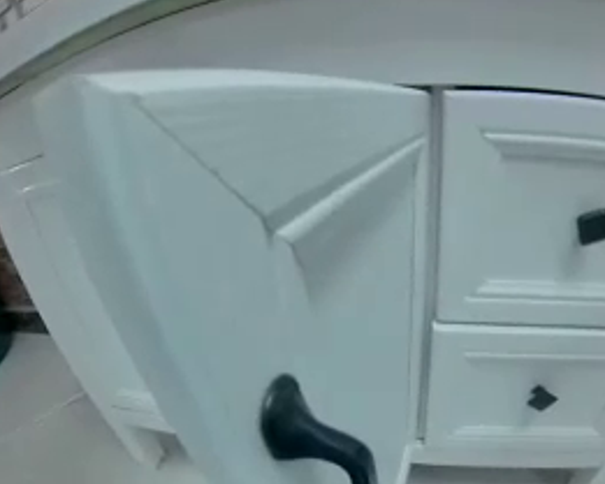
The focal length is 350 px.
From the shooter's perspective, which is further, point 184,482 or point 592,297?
point 184,482

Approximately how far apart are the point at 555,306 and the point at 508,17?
0.855 feet

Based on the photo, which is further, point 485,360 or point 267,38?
point 485,360

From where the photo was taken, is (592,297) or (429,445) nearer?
(592,297)

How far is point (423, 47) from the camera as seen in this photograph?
0.805ft

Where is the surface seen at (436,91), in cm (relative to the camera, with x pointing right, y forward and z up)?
(9.9, 25.6, 12.0)

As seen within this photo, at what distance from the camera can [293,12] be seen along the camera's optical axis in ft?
0.87

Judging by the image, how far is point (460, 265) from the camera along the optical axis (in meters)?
0.30

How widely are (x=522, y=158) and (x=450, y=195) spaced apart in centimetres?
6.7

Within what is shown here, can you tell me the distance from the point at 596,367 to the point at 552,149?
0.26 m

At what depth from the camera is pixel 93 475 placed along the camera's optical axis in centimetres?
71.5

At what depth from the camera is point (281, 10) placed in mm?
266

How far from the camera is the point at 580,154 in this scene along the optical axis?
230 mm

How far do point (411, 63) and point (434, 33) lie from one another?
2.8 cm

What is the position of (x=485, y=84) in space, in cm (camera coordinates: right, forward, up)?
(13.2, 24.0, 12.5)

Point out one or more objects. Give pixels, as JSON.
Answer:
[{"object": "door", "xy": [232, 260]}]

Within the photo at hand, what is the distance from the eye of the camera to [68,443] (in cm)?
81.5

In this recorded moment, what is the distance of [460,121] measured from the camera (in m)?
0.26
